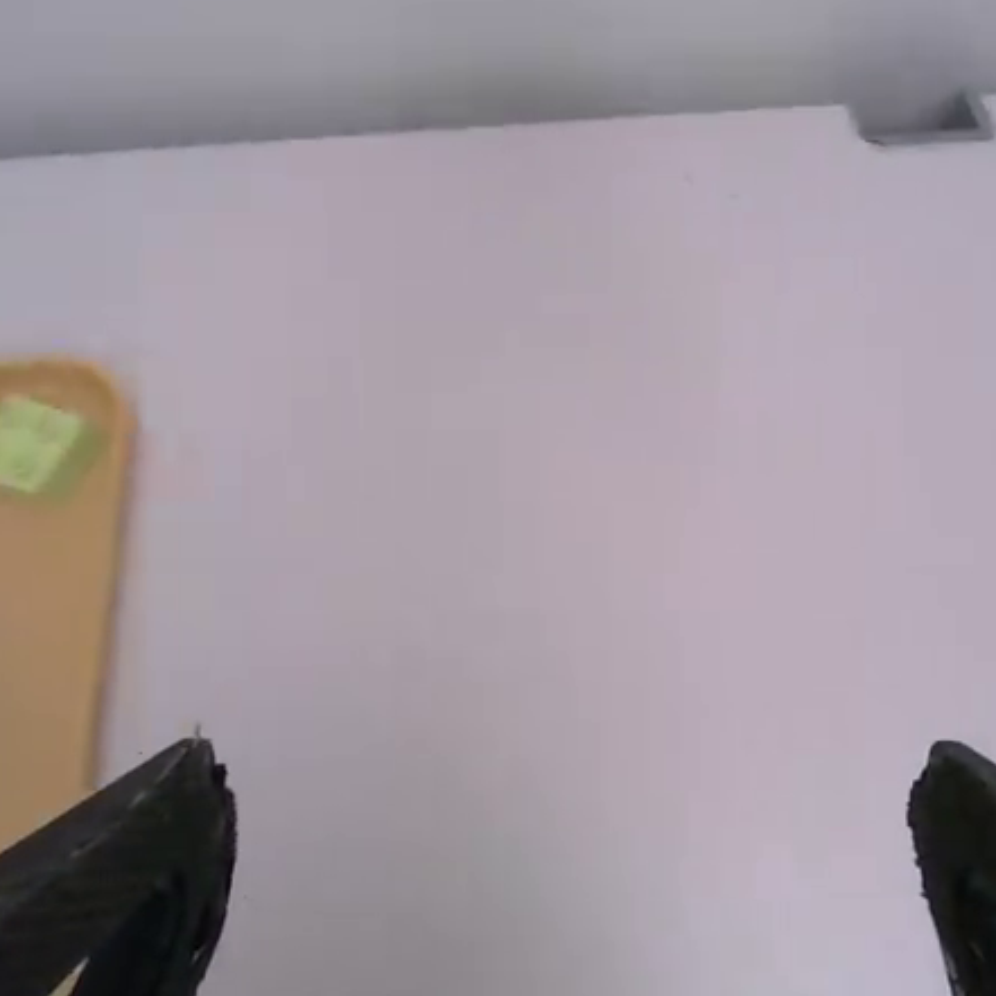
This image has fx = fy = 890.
Q1. distance left right from fingers to the green block at (30, 448)? I need it in centimetres. Reply in plain English.
A1. Something like 18.4 centimetres left.

Q2. If the end effector travels 10 centimetres straight along where it's pointed, does it stop short of the green block at (30, 448)? Reply YES or NO.
A2. YES.

